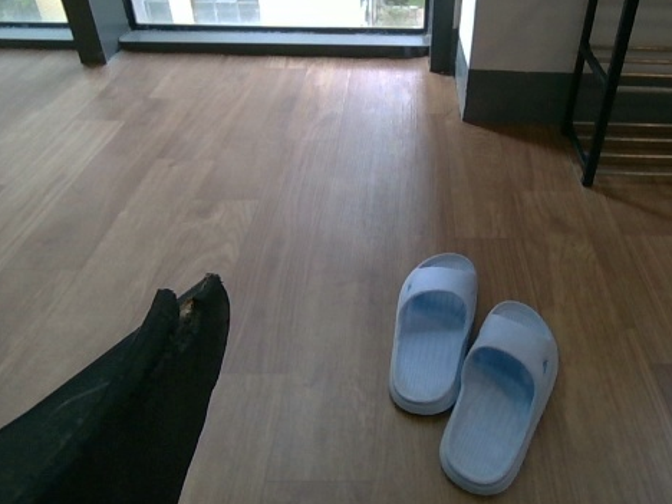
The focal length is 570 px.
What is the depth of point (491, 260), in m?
0.815
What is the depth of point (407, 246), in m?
0.838
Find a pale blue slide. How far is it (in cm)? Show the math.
Position in the image: (435, 316)
Edges: (396, 328), (468, 338)
Apparent span = √((468 − 396)² + (338 − 328)²) = 73 px
True span ≈ 8.7 cm
Depth = focal length × true span / apparent span = 570 × 8.7 / 73 = 67.9 cm
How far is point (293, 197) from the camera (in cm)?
94.7
